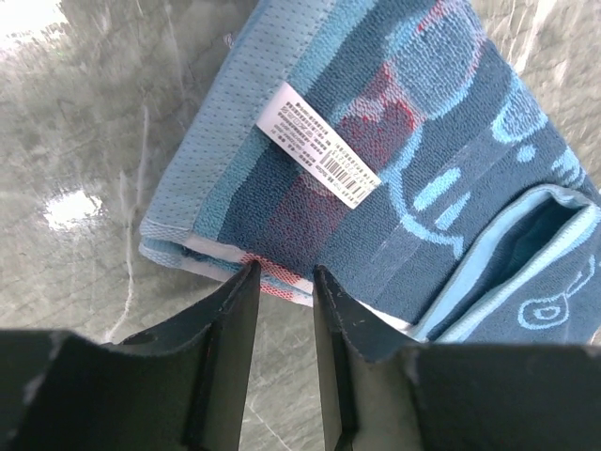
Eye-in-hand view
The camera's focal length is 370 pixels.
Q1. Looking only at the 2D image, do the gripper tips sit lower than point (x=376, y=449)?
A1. No

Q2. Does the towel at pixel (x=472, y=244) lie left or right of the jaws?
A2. Right

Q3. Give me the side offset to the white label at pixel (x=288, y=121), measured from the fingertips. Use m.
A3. Right by 0.002 metres

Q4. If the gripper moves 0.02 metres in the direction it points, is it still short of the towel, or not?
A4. Yes

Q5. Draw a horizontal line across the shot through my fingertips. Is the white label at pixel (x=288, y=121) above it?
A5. Yes

